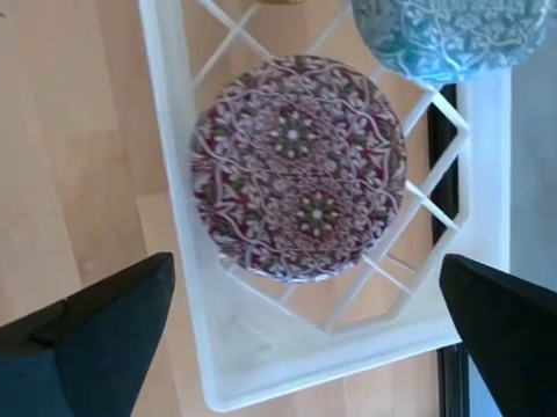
Input: Against the red patterned bowl @ 297,143, is the white rack @ 272,352 nearer to or farther from the camera? Reply closer or farther.
Output: farther
Input: Would you say the blue patterned bowl @ 439,41 sits to the left of the gripper?
Output: No.
Input: Looking at the picture, are the fingertips to the right or to the left of the white rack @ 272,352?
Output: right
Input: left or right: which way does the red patterned bowl @ 297,143 go to reach the blue patterned bowl @ 439,41?
Output: right
